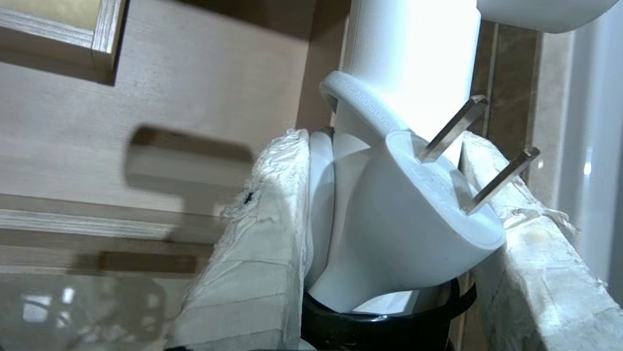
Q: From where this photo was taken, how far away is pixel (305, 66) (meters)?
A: About 0.616m.
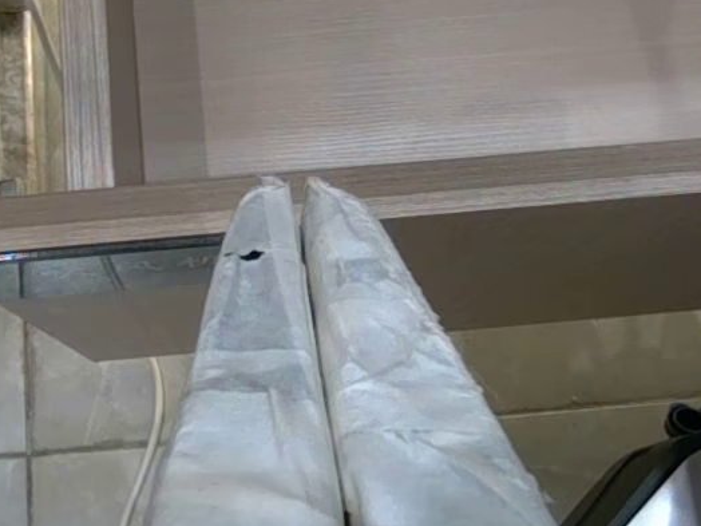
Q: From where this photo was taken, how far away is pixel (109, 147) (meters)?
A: About 0.269m.
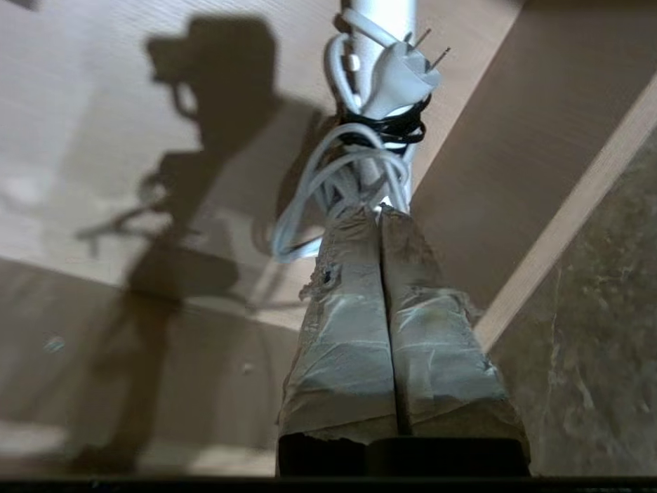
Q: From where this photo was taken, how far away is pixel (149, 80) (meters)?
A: About 0.245m.
